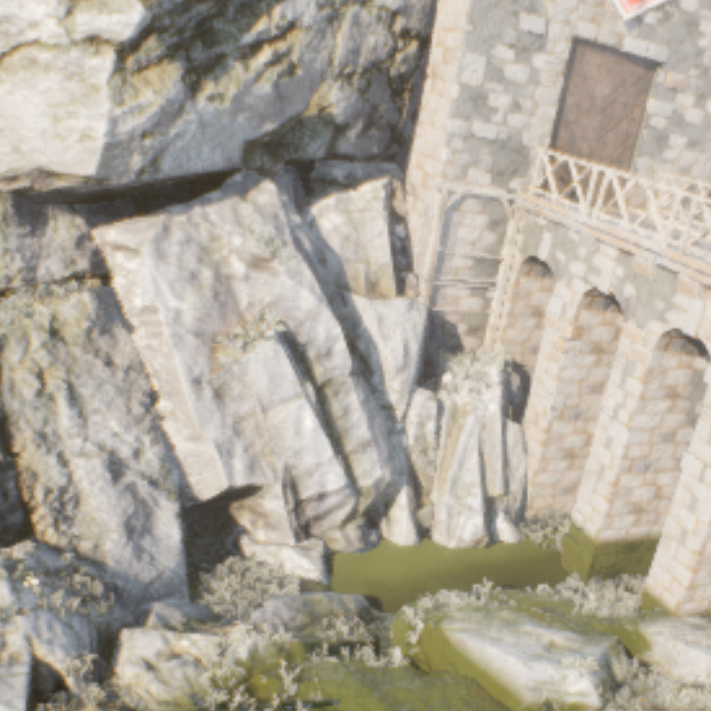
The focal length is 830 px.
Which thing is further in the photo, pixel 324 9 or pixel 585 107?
pixel 585 107

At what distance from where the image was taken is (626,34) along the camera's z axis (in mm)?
21773

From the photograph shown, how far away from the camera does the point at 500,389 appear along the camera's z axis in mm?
21625

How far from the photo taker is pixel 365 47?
21.0 metres

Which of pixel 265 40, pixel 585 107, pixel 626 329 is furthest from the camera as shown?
pixel 585 107

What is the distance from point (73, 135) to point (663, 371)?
508 inches

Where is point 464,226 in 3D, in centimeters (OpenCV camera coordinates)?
(300, -333, 2212)

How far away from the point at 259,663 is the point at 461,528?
7398mm

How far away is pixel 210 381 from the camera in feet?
61.6

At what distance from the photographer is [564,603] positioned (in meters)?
17.1

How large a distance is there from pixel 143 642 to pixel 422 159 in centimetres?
1374

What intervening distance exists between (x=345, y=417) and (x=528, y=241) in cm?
694

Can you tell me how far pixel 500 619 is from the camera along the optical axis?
15.3 metres

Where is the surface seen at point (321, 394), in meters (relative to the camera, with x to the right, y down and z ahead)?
(-0.65, 0.99, 19.76)

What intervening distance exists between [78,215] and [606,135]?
44.4 ft

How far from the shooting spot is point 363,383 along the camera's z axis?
66.2 feet

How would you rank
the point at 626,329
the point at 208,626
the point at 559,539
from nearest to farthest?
the point at 208,626 → the point at 626,329 → the point at 559,539

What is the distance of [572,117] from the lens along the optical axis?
22.3 m

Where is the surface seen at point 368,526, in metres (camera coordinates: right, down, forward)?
(0.42, 4.33, 20.64)

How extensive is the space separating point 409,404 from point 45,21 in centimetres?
1093

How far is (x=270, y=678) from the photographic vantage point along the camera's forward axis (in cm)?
1433

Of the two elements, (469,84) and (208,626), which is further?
(469,84)
